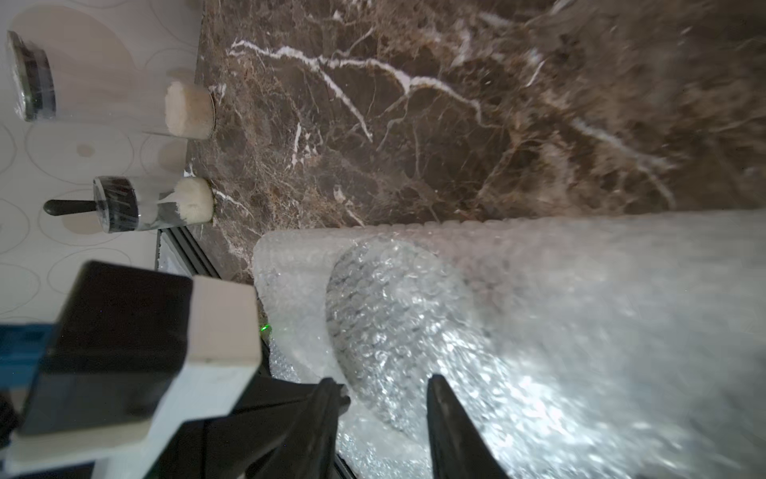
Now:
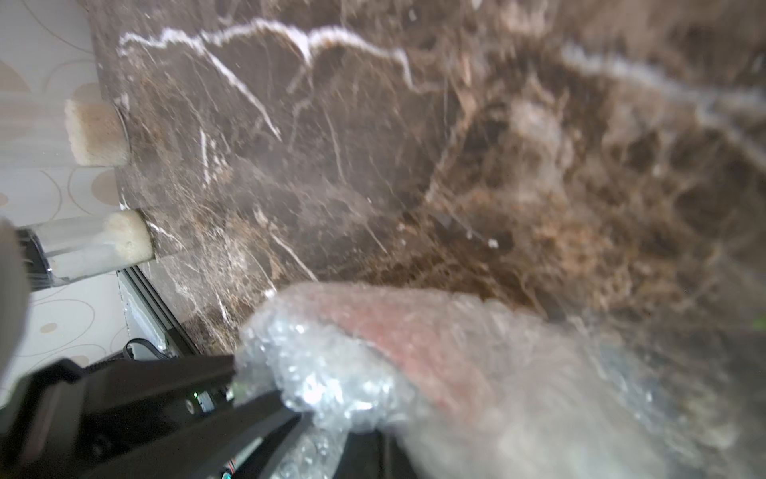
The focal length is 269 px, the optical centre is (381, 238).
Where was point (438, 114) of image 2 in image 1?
[495, 143]
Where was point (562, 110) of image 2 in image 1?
[570, 152]
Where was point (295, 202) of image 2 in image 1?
[374, 186]
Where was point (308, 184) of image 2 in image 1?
[388, 175]
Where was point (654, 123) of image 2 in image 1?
[617, 166]
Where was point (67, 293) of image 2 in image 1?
[114, 243]
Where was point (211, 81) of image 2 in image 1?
[318, 91]
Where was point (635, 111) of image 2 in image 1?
[608, 158]
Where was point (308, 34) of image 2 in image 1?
[411, 77]
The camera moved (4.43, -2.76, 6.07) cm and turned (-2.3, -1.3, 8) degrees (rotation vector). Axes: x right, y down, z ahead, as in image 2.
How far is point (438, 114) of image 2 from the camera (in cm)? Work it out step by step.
Match in image 1: (495, 143)
Lens distortion: small, but non-square pixels can throw off triangulation
Depth ≈ 10.2 cm
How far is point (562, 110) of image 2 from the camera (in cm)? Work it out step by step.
Match in image 1: (570, 152)
Lens distortion: small, but non-square pixels can throw off triangulation
Depth ≈ 8.1 cm
